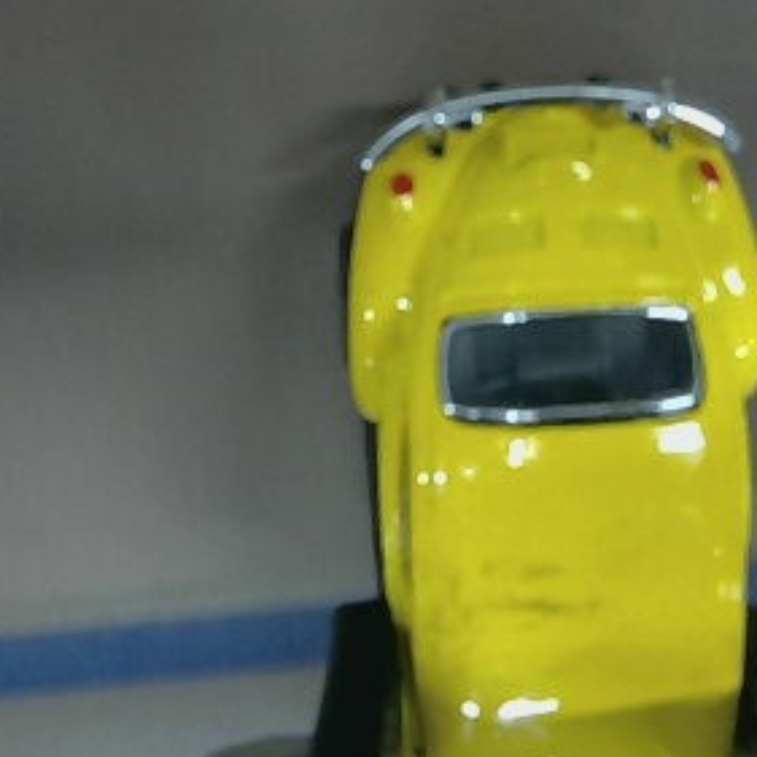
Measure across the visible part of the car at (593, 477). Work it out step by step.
Actual size: about 4.0 cm
Opposite edges: (377, 480), (751, 476)
Size in the image = sqrt((751 - 377)^2 + (480 - 476)^2) = 374 px
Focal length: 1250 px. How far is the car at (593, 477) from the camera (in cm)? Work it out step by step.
Distance from the camera = focal length * actual size / size in the image = 1250 * 4.0 / 374 = 13.4 cm
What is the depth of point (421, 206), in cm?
13.4
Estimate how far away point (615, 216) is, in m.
0.131
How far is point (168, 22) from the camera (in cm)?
14.2
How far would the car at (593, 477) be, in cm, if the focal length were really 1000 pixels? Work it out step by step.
Distance from the camera = focal length * actual size / size in the image = 1000 * 4.0 / 374 = 10.7 cm
